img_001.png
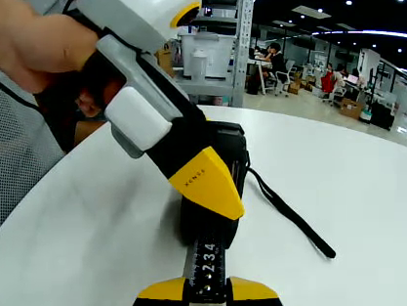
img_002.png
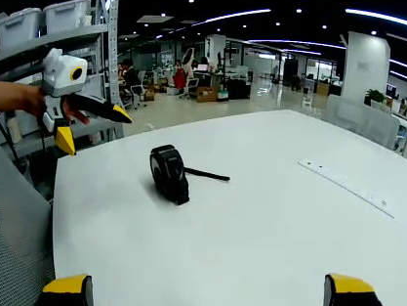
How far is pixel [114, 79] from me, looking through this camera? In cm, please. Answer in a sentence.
Pixel [114, 79] is at a depth of 101.8cm.
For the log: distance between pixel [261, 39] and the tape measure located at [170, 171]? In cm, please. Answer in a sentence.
The tape measure located at [170, 171] lies at a distance from pixel [261, 39] of about 697.8cm.
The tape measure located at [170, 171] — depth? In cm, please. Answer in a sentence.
The tape measure located at [170, 171] has a depth from the camera of 35.1cm.
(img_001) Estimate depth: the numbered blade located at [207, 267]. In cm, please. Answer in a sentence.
Measured from the camera, the numbered blade located at [207, 267] is 11.7cm away.
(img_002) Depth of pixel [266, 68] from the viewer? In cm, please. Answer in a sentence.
The image puts pixel [266, 68] at a depth of 602.0cm.
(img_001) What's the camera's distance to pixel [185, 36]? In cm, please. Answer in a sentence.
Pixel [185, 36] has a depth from the camera of 100.1cm.
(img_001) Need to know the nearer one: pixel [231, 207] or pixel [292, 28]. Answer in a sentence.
Of pixel [231, 207] and pixel [292, 28], the one in front from the camera's view is pixel [231, 207].
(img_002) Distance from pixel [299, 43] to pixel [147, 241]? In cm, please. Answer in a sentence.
From pixel [147, 241] to pixel [299, 43] it is 715.7cm.
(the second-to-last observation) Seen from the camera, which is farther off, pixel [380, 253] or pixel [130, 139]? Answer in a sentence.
Out of pixel [380, 253] and pixel [130, 139], the one further from the camera is pixel [380, 253].
